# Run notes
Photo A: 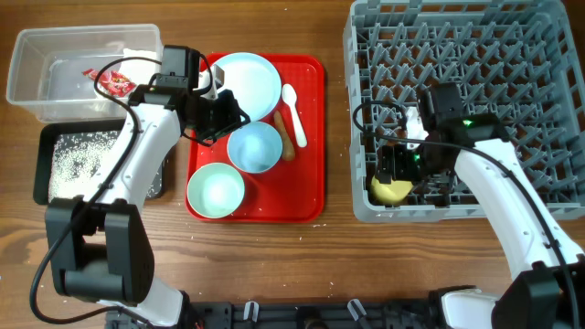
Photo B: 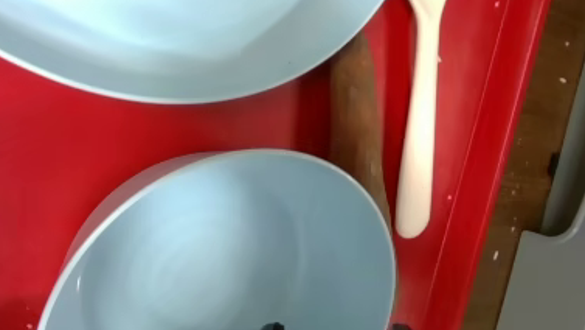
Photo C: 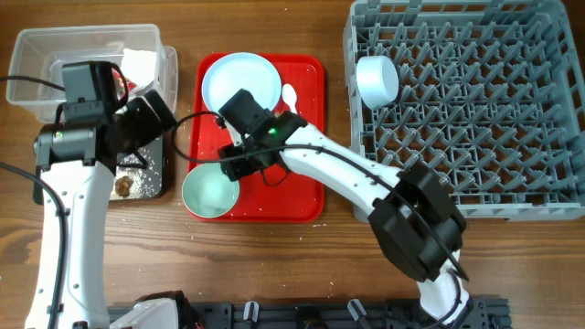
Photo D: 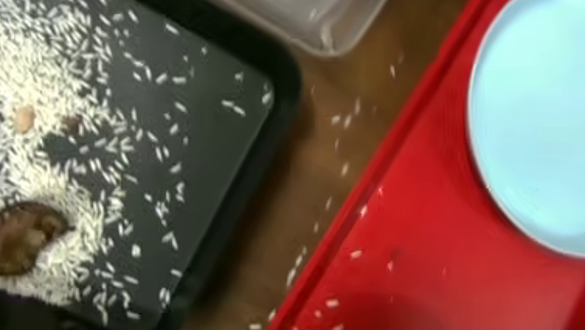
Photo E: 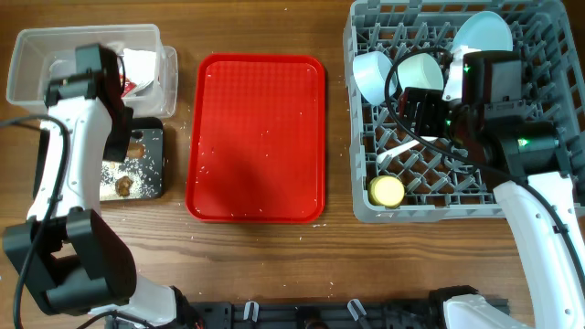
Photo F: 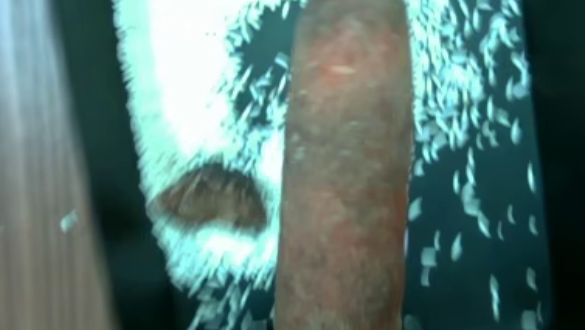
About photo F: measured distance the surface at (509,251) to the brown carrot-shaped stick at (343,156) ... 168 mm.
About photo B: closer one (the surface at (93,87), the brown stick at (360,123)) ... The surface at (93,87).
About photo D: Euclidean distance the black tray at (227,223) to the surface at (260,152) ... 43 mm.
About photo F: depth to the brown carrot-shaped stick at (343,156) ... 71 mm.
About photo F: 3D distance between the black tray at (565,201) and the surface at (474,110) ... 53 mm.
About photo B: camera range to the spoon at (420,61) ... 219 mm.
